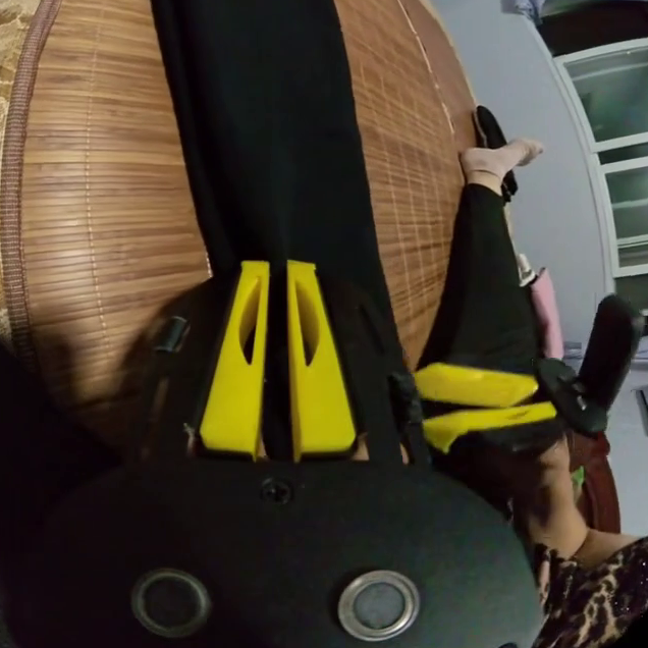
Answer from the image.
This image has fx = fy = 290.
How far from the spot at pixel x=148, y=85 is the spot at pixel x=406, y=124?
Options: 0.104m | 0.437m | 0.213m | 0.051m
0.437m
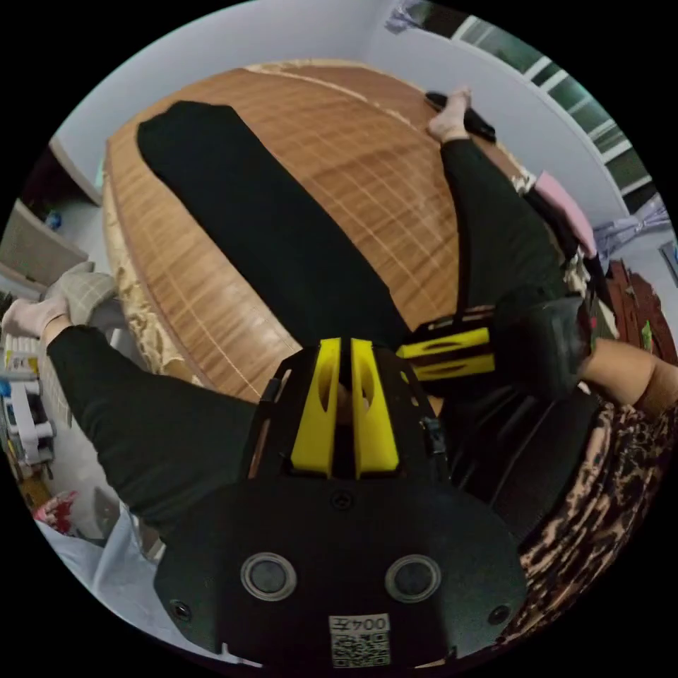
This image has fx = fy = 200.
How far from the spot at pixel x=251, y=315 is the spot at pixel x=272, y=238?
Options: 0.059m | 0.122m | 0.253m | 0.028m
0.122m
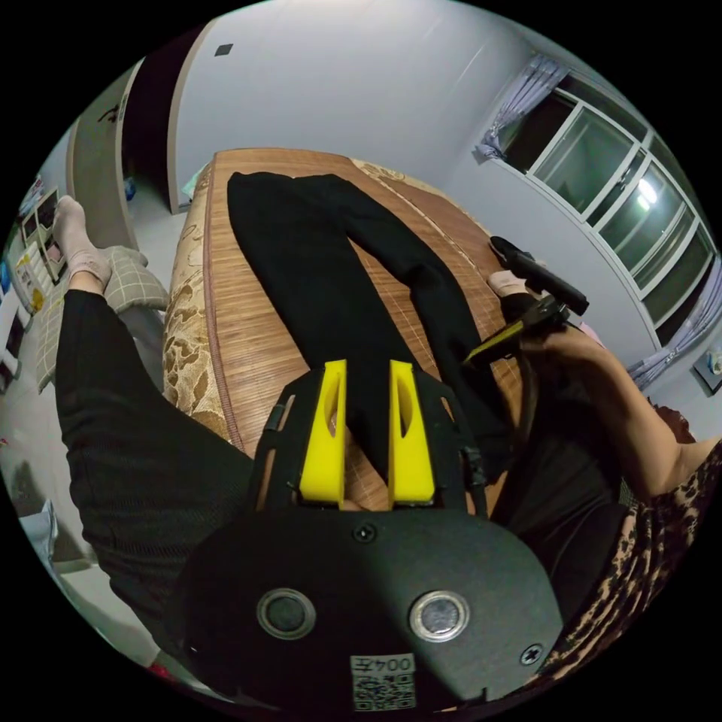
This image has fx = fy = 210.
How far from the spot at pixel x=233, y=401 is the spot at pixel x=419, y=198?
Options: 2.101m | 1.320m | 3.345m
1.320m
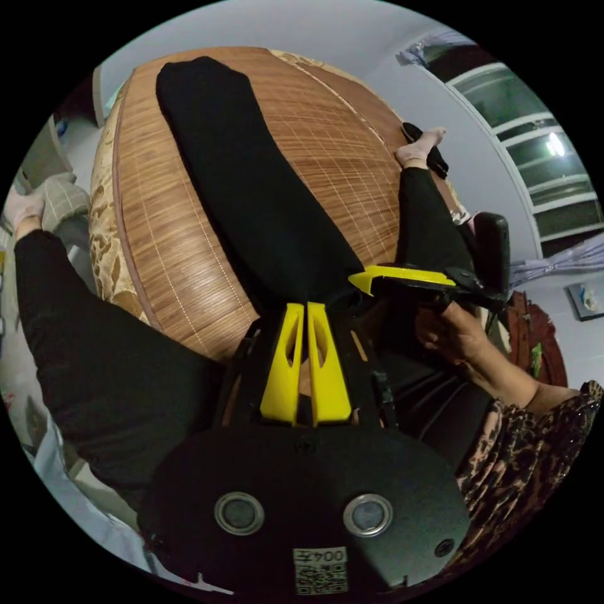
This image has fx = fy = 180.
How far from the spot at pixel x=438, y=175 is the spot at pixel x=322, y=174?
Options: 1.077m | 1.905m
1.077m
